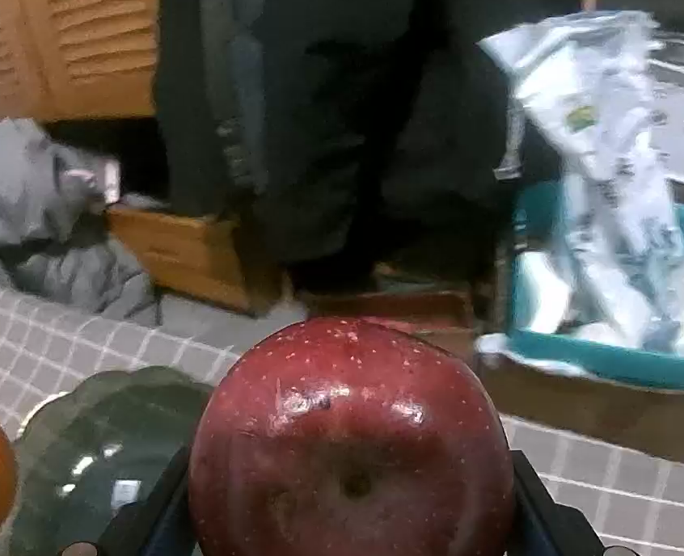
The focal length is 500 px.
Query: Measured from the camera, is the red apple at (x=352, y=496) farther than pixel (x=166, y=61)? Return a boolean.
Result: False
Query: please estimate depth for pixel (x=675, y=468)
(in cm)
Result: 28.1 cm.
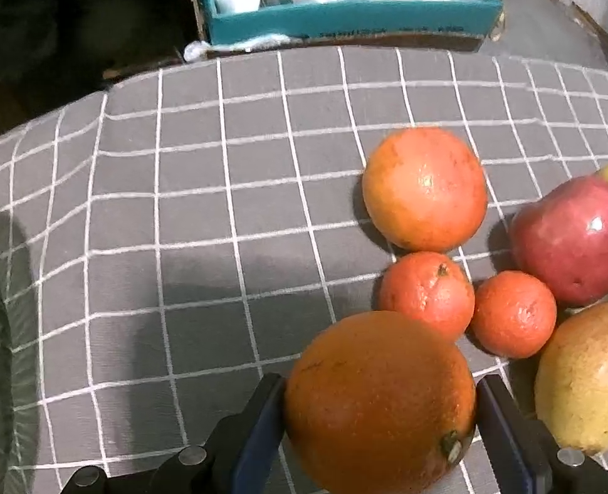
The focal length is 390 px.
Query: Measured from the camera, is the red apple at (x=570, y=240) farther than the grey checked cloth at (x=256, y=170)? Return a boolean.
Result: False
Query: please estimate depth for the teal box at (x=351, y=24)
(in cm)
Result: 36.4 cm.
